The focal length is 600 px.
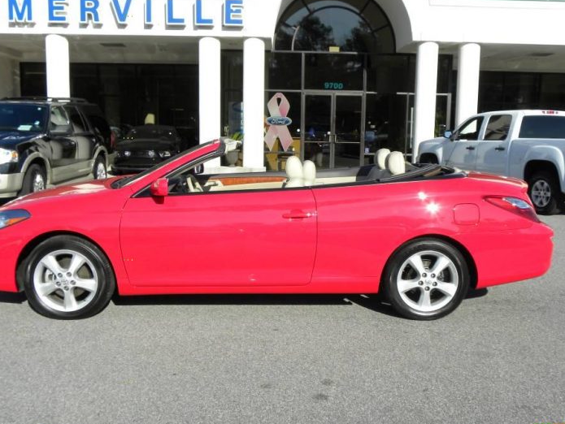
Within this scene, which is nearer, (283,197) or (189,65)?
(283,197)

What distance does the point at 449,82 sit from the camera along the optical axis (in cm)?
1953

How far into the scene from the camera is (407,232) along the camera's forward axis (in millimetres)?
4902

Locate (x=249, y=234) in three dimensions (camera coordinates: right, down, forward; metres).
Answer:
(-0.27, 0.18, 4.83)

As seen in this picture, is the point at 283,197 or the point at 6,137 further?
the point at 6,137

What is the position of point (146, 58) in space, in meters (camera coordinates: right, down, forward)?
(-4.94, -5.58, 21.91)

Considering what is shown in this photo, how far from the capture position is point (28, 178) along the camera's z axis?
10.6 meters

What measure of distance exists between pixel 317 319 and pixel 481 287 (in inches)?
56.0

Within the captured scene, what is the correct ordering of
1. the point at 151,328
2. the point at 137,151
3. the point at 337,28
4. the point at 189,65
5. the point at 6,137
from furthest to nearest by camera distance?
the point at 189,65, the point at 337,28, the point at 137,151, the point at 6,137, the point at 151,328

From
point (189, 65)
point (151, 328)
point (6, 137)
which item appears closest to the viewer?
point (151, 328)

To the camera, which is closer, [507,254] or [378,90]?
[507,254]

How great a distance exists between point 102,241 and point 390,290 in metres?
2.39

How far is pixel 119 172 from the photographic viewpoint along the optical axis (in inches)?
616

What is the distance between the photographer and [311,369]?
402 cm

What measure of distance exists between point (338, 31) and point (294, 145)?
3937 millimetres

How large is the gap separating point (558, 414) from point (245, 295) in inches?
120

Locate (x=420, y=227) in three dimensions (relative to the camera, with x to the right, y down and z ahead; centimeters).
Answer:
(113, 12, 490)

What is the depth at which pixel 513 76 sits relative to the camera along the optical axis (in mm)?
23395

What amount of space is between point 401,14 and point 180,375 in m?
15.7

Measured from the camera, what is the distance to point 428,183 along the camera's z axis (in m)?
5.09

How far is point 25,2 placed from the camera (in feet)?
52.6

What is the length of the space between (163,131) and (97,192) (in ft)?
39.4

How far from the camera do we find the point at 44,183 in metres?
11.3
